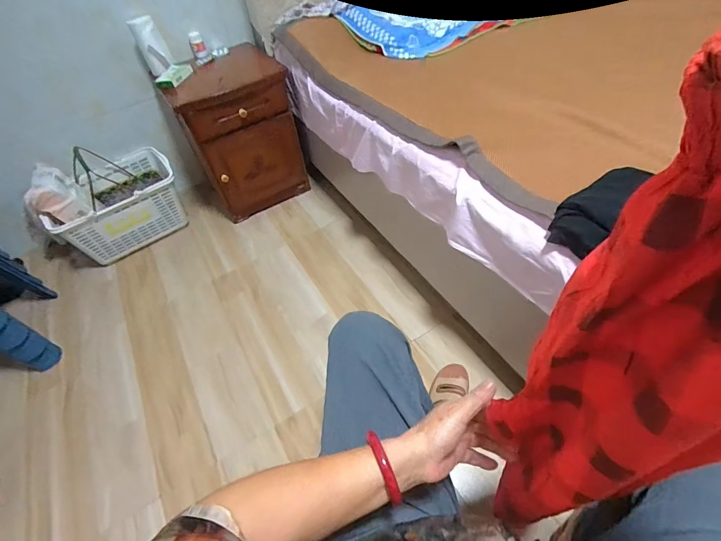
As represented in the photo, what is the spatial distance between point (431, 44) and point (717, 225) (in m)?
1.267

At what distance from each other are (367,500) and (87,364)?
1077 mm

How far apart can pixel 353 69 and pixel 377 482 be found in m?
1.102

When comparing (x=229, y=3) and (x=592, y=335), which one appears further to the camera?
(x=229, y=3)

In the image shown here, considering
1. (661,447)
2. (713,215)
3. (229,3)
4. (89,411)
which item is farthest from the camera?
(229,3)

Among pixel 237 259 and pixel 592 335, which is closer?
pixel 592 335

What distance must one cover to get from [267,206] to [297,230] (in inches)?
7.54

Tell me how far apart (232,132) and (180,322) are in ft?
2.065

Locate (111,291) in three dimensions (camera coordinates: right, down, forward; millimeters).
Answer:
(-832, 71, 1218)

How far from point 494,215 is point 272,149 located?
0.889 meters

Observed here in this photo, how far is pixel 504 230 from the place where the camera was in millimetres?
682

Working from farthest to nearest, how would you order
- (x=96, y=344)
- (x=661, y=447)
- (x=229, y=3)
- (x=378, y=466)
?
(x=229, y=3) → (x=96, y=344) → (x=378, y=466) → (x=661, y=447)

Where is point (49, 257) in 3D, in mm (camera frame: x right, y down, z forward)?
(-1069, -46, 1252)

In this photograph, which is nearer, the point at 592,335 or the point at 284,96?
the point at 592,335

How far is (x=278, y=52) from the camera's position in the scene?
3.922 ft

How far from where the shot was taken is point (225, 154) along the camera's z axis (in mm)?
1206

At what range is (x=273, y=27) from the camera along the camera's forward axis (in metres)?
1.174

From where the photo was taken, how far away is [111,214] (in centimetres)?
119.1

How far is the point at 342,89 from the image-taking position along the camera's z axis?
1008 mm

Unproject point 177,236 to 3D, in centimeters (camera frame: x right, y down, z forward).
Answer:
(-69.7, -13.1, 139.0)

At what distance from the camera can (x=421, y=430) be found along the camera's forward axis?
38.7 cm

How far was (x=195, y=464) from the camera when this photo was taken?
2.974ft

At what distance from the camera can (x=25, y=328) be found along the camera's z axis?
1001mm
